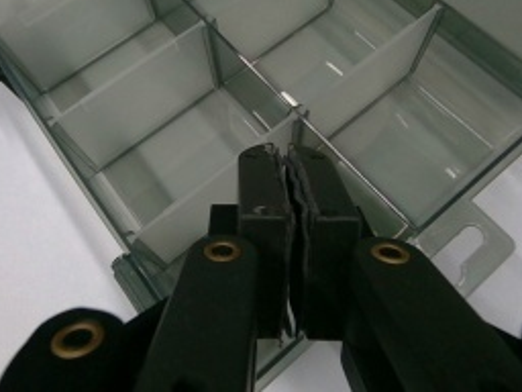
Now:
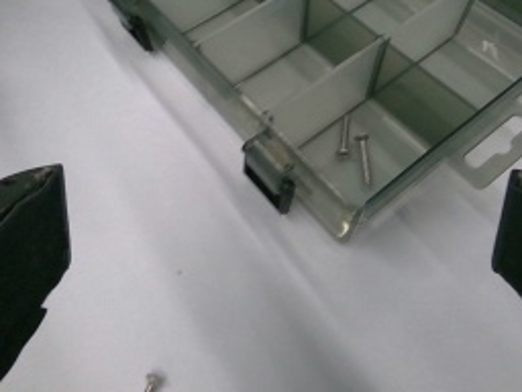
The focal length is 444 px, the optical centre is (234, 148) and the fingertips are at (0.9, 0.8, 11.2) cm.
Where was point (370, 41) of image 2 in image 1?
[283, 115]
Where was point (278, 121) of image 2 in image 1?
[149, 240]
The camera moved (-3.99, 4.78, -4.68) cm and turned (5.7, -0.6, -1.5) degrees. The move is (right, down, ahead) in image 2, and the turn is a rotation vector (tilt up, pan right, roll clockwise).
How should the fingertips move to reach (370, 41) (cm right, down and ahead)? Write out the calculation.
In image 1: (283, 115)
Lens distortion: small
With the camera's turn undone = (283, 115) rotated by (-5.7, 0.6, 1.5) degrees = (288, 161)
Parallax in y = 161 - 41 = 120 px
Pixels from centre = 161 - 148 = 13 px
Depth = (focal length * move down - pixels from centre * move ahead) / parallax = (444 * 4.78 - 13 * (-4.68)) / 120 = (2122.32 - (-60.84)) / 120 = 2183.16 / 120 = 18.2 cm
Right of the camera = (x - centre x) * depth / focal length = (370 - 234) * 18.2 / 444 = 5.6 cm
Down from the camera = (y - centre y) * depth / focal length = (41 - 148) * 18.2 / 444 = -4.4 cm
Offset = (right, down, depth) - fingertips = (5.6, -4.4, 18.2) - (0.9, 0.8, 11.2) = (4.7, -5.2, 7.0) cm
Between the fingers? no
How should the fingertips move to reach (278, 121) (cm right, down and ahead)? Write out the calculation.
In image 1: (149, 240)
Lens distortion: small
With the camera's turn undone = (149, 240) rotated by (-5.7, 0.6, 1.5) degrees = (149, 285)
Parallax in y = 285 - 121 = 164 px
Pixels from centre = 285 - 148 = 137 px
Depth = (focal length * move down - pixels from centre * move ahead) / parallax = (444 * 4.78 - 137 * (-4.68)) / 164 = (2122.32 - (-641.16)) / 164 = 2763.48 / 164 = 16.9 cm
Right of the camera = (x - centre x) * depth / focal length = (278 - 234) * 16.9 / 444 = 1.7 cm
Down from the camera = (y - centre y) * depth / focal length = (121 - 148) * 16.9 / 444 = -1.0 cm
Offset = (right, down, depth) - fingertips = (1.7, -1.0, 16.9) - (0.9, 0.8, 11.2) = (0.8, -1.8, 5.7) cm
Between the fingers? no
